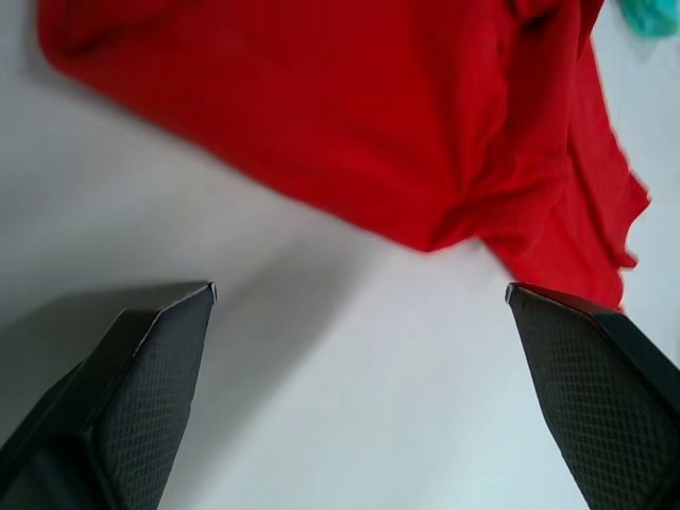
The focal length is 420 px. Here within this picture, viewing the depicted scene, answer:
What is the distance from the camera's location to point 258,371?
10.9 cm

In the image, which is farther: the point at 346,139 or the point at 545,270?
the point at 545,270

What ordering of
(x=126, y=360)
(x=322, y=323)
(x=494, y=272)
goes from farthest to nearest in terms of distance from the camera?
1. (x=494, y=272)
2. (x=322, y=323)
3. (x=126, y=360)

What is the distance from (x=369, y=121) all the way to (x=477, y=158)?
0.185 ft

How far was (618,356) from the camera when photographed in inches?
2.50

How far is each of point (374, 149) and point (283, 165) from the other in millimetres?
37

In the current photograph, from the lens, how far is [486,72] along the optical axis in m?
0.163

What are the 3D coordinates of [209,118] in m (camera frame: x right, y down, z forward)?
(-0.031, -0.032, 0.098)

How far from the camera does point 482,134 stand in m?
0.167

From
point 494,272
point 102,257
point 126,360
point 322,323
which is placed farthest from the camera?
point 494,272

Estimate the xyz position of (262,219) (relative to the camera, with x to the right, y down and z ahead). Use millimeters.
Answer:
(-20, -9, 111)

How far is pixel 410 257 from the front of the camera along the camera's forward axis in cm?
15.3

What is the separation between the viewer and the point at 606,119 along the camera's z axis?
27.5 cm

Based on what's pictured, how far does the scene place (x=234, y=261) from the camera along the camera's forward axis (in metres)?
0.105

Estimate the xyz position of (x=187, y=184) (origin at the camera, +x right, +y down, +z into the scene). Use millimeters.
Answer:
(-36, -16, 97)

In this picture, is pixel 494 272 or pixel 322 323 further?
pixel 494 272

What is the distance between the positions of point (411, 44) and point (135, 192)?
0.109 m

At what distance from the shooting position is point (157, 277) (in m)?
0.093

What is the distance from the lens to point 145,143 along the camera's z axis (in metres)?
0.089

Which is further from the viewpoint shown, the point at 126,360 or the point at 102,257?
the point at 102,257

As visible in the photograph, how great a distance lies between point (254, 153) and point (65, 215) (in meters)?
0.045

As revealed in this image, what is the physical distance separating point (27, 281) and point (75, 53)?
45mm

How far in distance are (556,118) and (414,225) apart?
81mm
